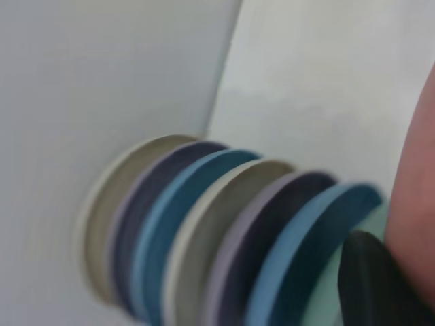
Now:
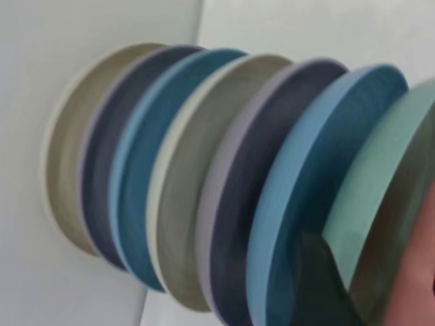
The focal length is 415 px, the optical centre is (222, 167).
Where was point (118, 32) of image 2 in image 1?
[143, 115]
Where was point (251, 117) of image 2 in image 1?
[248, 225]
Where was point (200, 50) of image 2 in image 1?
[211, 146]
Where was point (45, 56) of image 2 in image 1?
[82, 138]
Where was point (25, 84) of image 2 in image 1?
[64, 162]
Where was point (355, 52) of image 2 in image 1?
[344, 145]
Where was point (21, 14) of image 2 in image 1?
[65, 106]
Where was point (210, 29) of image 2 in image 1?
[221, 110]
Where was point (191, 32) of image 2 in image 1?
[205, 111]
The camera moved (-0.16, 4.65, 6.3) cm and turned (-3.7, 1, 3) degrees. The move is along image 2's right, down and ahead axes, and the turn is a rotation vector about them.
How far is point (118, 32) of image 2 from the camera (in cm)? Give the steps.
Match in image 1: (143, 115)
Lens distortion: small
With the camera's turn undone = (143, 115) rotated by (3.7, -1, -3) degrees = (131, 92)
Disparity in y = 92 - 32 = 60 px
Pixels from centre = 92 - 167 = -75 px
Depth = (focal length · move down - pixels from centre · move ahead) / disparity = (415 · 4.65 - (-75) · 6.3) / 60 = (1929.75 - (-472.5)) / 60 = 2402.25 / 60 = 40.0 cm
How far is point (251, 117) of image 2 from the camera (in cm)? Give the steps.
Match in image 1: (248, 225)
Lens distortion: small
With the camera's turn undone = (248, 225) rotated by (3.7, -1, -3) degrees = (243, 197)
Disparity in y = 197 - 117 = 80 px
Pixels from centre = 197 - 167 = 30 px
Depth = (focal length · move down - pixels from centre · move ahead) / disparity = (415 · 4.65 - 30 · 6.3) / 80 = (1929.75 - 189) / 80 = 1740.75 / 80 = 21.8 cm
